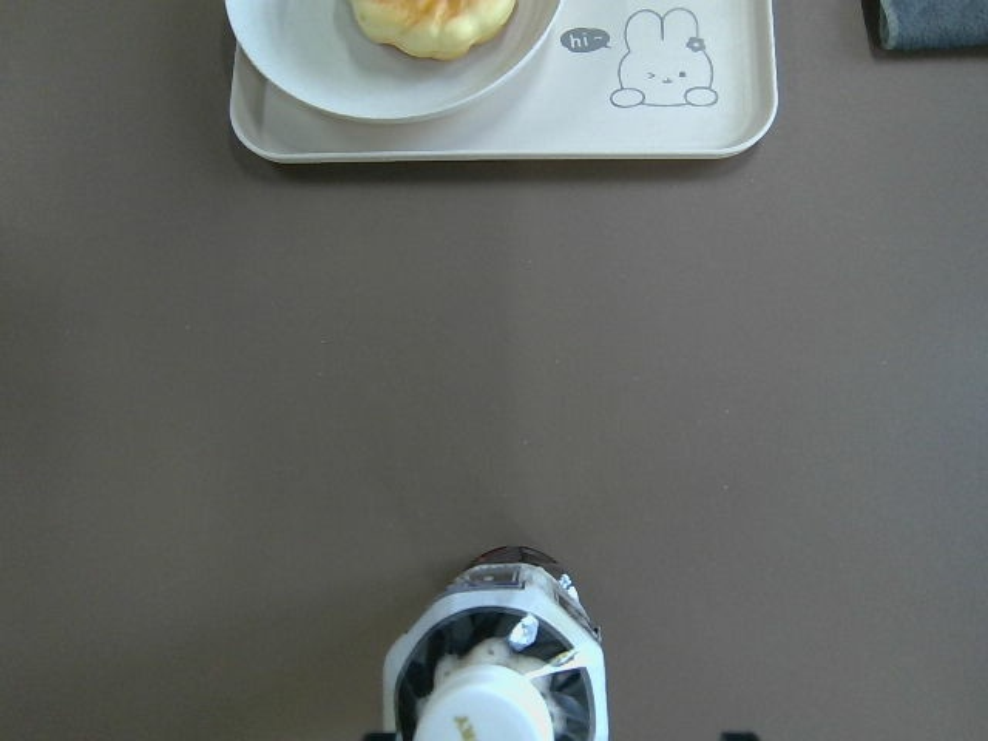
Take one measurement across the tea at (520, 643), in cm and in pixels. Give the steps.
Physical span: about 5.6 cm
Opposite edges: (395, 643), (599, 643)
Span in pixels = 599 - 395 = 204 px
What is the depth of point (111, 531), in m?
0.38
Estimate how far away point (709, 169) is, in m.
0.40
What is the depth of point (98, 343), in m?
0.40
